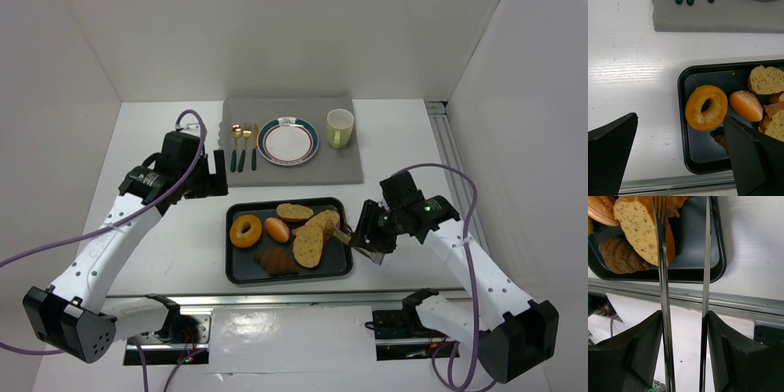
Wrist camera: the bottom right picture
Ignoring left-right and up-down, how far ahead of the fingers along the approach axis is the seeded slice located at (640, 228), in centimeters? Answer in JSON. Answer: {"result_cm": 13.2}
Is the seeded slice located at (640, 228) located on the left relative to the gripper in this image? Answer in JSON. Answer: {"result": true}
